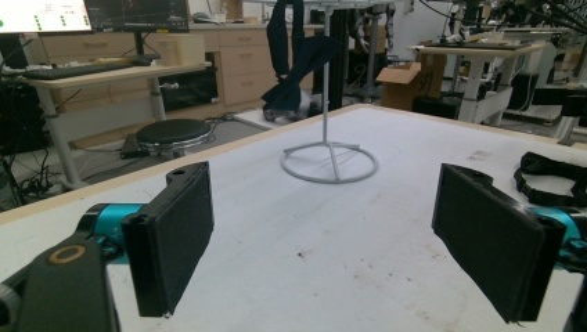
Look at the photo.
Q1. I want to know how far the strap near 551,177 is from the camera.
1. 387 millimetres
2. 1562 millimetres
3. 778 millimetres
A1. 1.

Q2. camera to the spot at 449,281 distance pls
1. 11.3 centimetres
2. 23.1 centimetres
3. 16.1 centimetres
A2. 2.

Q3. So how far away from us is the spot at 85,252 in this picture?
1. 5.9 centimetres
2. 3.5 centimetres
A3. 1.

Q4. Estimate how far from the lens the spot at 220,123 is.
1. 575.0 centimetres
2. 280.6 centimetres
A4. 2.

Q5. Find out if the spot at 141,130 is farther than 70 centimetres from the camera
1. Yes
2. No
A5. 1.

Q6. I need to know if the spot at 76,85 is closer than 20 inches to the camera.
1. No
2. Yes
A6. 1.

